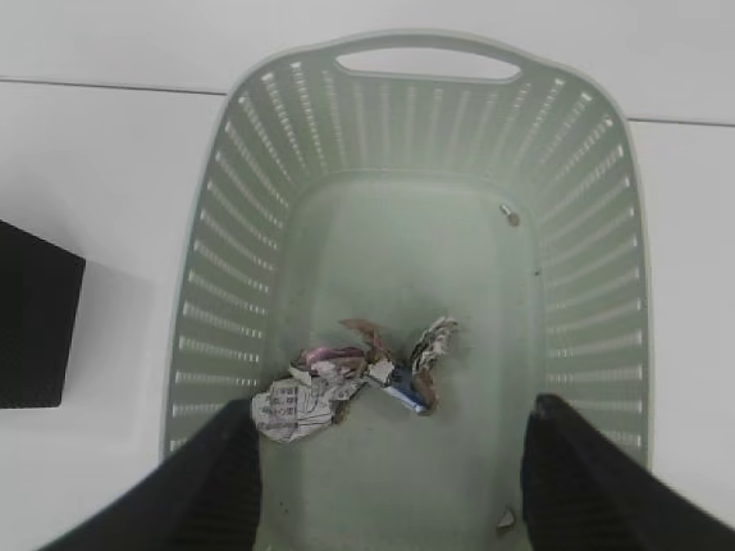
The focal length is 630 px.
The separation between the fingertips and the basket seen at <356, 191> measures 203 mm.
